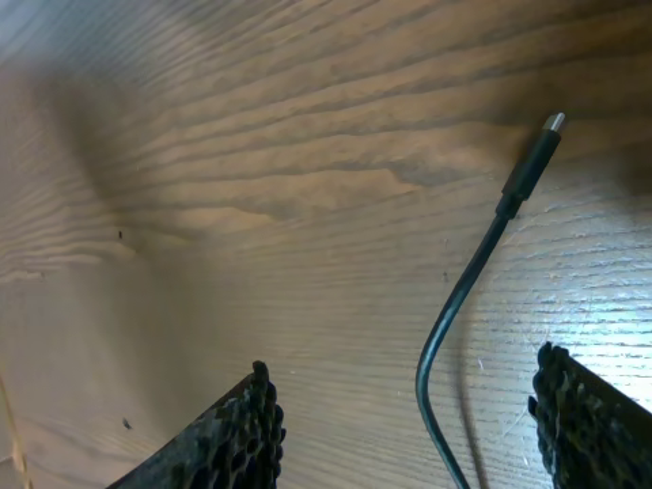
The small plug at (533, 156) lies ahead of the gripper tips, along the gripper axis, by 6.9 cm.
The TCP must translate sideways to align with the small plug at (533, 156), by 4.5 cm right.
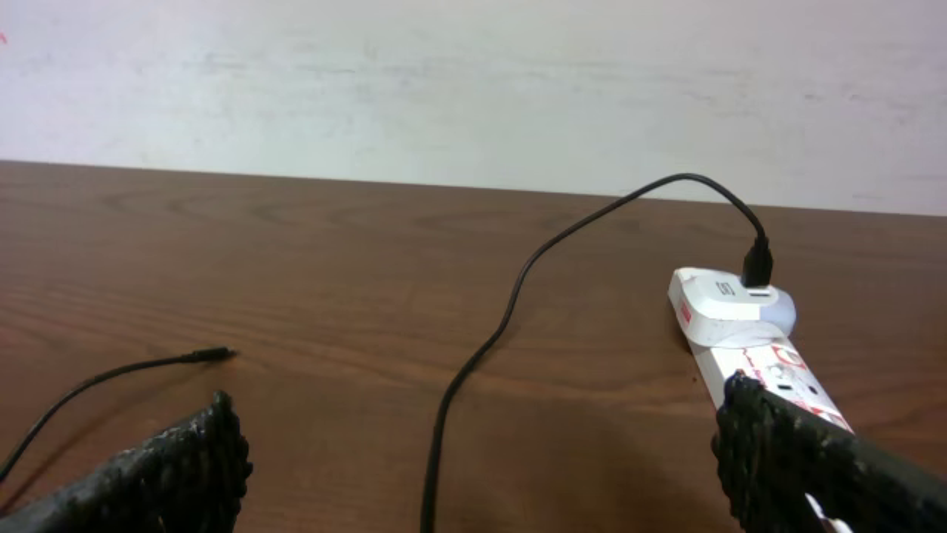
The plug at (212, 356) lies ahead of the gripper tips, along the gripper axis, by 21.5 cm.
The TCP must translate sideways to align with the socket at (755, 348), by 18.9 cm right.
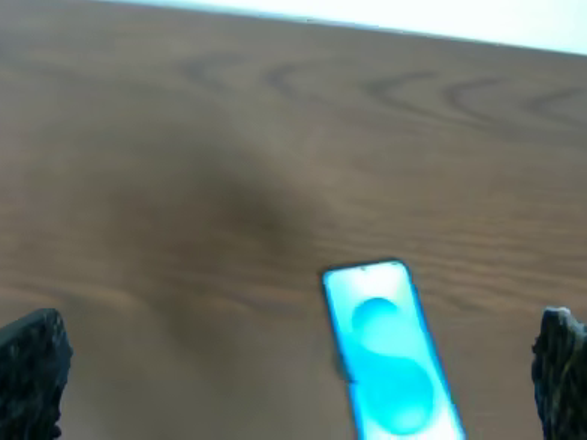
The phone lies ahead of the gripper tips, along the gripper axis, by 20.3 cm.
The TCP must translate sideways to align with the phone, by 6.1 cm right.
